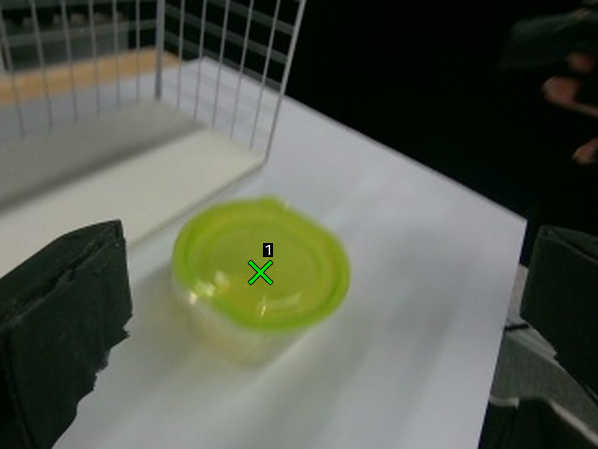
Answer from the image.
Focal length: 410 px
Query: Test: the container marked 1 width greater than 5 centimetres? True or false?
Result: True.
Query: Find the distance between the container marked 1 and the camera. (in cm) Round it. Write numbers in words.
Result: Twenty-four centimetres.
